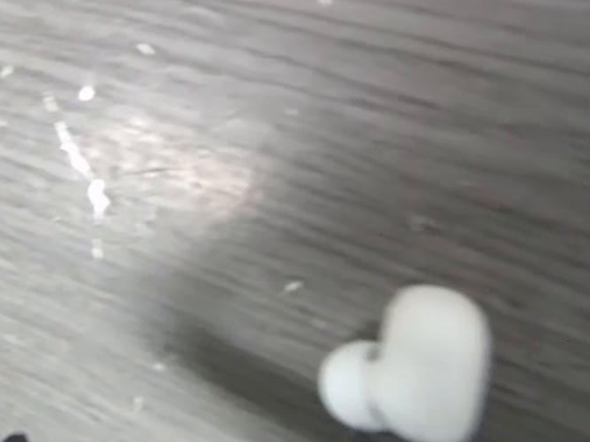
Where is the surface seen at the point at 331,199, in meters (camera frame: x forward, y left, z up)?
(0.100, -0.005, 0.004)

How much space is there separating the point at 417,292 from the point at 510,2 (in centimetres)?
4.1

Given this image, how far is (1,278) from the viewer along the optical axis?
0.13 m

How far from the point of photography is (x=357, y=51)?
0.09 metres

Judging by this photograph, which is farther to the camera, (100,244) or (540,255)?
(100,244)

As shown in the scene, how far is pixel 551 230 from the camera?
9.4 cm

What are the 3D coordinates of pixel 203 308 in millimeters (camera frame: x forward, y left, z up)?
(114, 18, -15)

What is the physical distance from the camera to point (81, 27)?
101mm

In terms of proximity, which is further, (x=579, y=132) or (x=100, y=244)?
(x=100, y=244)

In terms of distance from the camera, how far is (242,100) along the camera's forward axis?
0.322 ft

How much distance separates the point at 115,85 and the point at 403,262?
57 millimetres

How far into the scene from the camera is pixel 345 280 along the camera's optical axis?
0.343ft

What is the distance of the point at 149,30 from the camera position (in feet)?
0.32

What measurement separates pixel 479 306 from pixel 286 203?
32 millimetres

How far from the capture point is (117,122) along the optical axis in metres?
0.11

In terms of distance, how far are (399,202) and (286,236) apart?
2.0 centimetres

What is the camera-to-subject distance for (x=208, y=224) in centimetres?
10.8

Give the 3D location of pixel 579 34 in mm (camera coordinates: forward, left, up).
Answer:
(84, -37, 24)

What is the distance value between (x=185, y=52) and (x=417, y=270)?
0.164 ft
